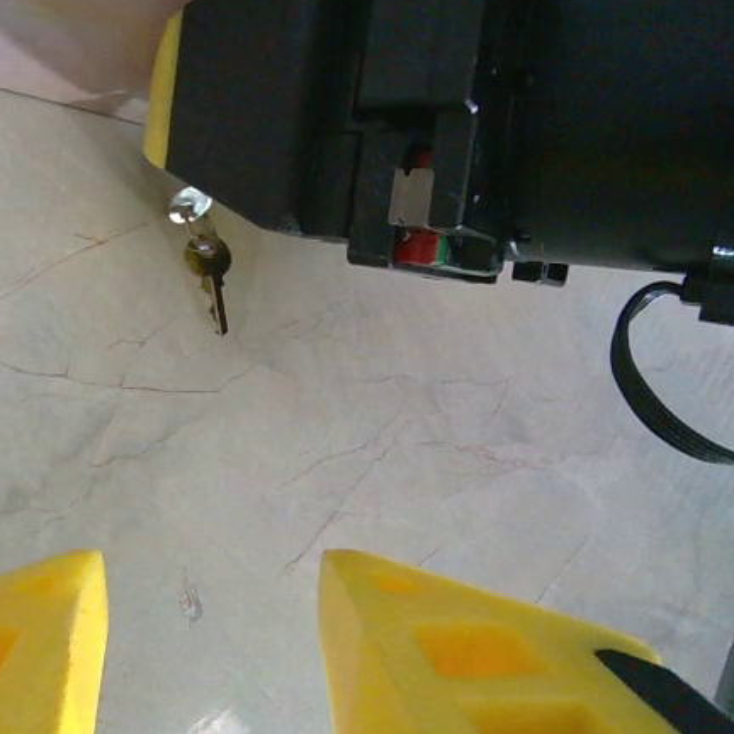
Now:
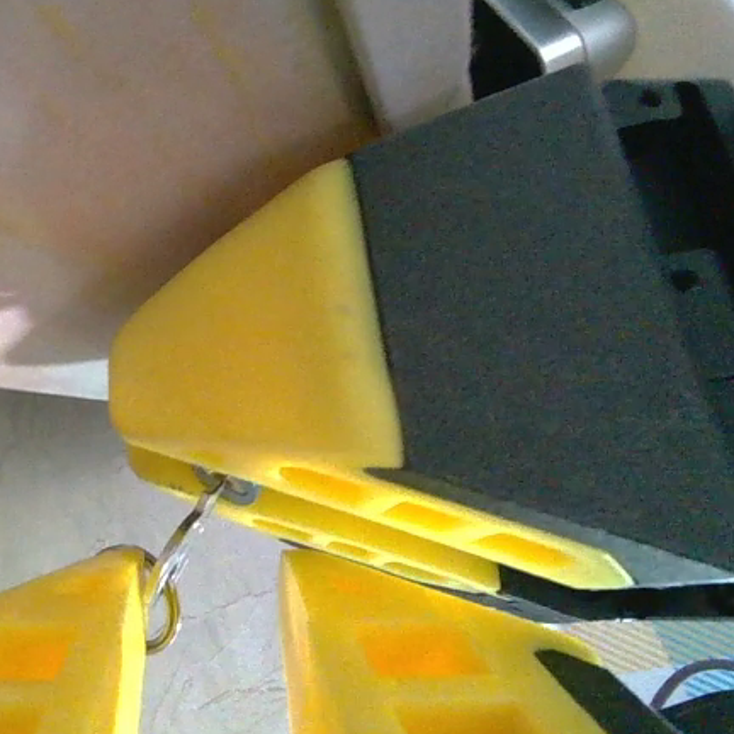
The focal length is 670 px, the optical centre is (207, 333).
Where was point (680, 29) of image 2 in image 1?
out of view
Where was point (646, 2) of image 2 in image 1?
out of view
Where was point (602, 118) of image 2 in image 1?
moved
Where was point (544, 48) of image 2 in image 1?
out of view
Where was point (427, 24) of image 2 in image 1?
out of view
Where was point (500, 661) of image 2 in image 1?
on the gripper
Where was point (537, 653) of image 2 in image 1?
on the gripper
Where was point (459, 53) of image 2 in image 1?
out of view
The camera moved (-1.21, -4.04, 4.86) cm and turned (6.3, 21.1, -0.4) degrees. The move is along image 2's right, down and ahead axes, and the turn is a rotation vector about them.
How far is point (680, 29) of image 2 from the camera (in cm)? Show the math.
In image 1: out of view, so can't triangulate
Depth by eye ≈ 11.1 cm
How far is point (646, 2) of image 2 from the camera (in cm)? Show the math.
In image 1: out of view, so can't triangulate
Depth by eye ≈ 11.2 cm
